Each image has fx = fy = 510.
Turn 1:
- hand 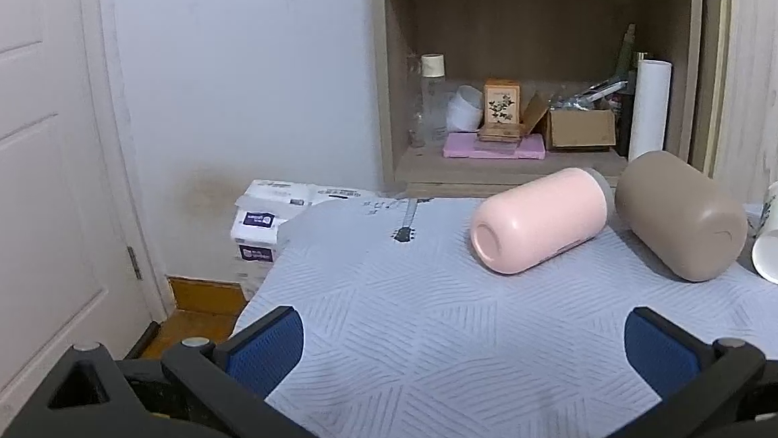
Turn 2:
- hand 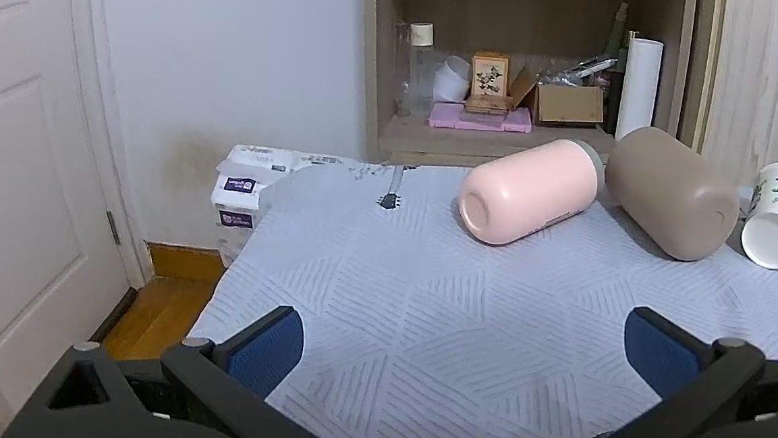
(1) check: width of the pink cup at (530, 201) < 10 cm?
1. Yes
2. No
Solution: 1.
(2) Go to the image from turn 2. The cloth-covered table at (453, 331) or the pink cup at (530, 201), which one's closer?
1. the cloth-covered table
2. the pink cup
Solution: 1.
